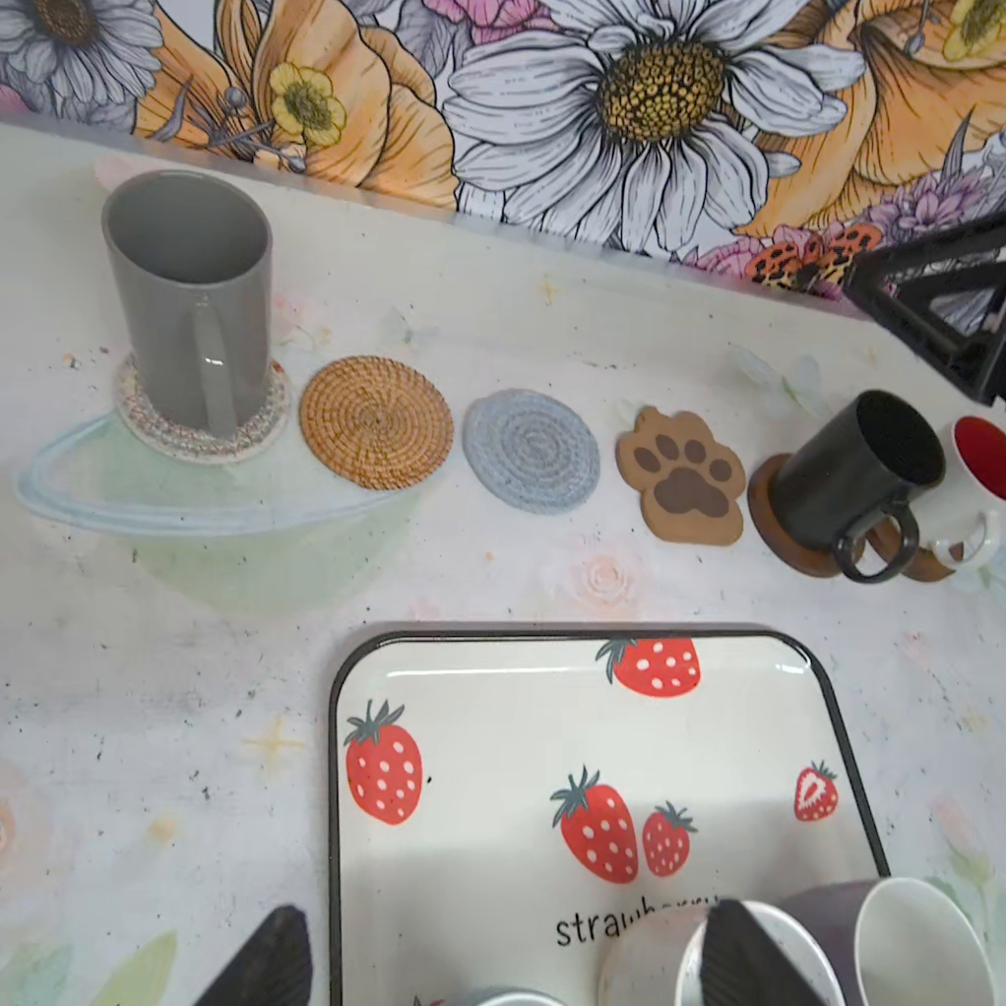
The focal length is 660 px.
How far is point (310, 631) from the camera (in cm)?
40.2
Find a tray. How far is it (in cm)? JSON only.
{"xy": [466, 899], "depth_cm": 36.2}
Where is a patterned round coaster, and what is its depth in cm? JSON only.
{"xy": [531, 448], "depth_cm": 50.7}
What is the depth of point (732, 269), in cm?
72.0
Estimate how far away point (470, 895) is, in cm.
36.3
